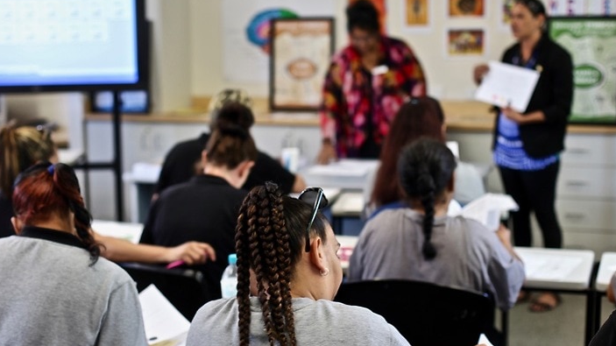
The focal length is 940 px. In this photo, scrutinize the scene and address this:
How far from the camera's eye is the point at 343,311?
4.99ft

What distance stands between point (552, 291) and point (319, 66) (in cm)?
370

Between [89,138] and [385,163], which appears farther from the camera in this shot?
[89,138]

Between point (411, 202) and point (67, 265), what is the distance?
1155mm

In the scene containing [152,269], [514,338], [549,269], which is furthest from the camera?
[514,338]

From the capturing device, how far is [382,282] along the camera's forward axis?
2.60m

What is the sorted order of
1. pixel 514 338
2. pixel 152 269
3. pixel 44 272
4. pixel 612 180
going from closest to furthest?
pixel 44 272
pixel 152 269
pixel 514 338
pixel 612 180

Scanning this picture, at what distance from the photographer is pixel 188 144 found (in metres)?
4.06

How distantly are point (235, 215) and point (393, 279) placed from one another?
0.63 metres

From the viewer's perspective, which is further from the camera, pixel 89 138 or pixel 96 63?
pixel 89 138

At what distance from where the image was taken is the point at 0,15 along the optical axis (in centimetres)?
493

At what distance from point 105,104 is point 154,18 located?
0.70 meters

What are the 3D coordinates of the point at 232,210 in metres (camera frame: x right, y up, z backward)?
(-0.24, -0.12, -3.01)

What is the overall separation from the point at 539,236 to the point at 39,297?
4516 millimetres

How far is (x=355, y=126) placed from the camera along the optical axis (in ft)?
18.3

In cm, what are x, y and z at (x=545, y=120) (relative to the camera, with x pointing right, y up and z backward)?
(119, 26, -474)

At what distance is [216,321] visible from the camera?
1581 mm

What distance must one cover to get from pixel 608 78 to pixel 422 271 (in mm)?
3369

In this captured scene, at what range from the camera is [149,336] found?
2584 millimetres

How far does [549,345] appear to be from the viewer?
4.40 meters

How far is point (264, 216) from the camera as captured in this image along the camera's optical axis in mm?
1550

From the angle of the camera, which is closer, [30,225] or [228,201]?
[30,225]

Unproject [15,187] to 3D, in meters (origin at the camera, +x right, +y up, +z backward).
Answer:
(-0.70, -0.03, -2.23)
